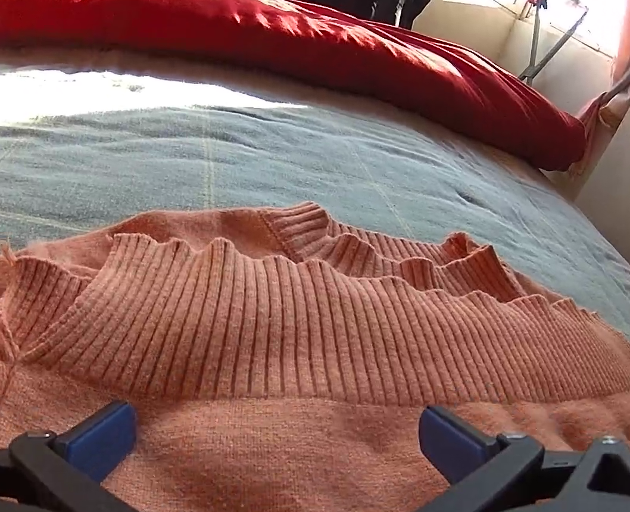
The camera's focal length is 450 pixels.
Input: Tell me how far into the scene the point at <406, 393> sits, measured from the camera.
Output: 190 mm
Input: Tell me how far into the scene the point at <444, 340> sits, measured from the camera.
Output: 225 mm
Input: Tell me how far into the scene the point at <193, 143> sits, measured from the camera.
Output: 370 mm
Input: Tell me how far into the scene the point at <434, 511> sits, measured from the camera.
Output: 64 mm
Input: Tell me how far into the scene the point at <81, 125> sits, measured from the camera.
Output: 340 mm
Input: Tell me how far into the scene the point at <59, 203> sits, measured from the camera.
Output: 245 mm
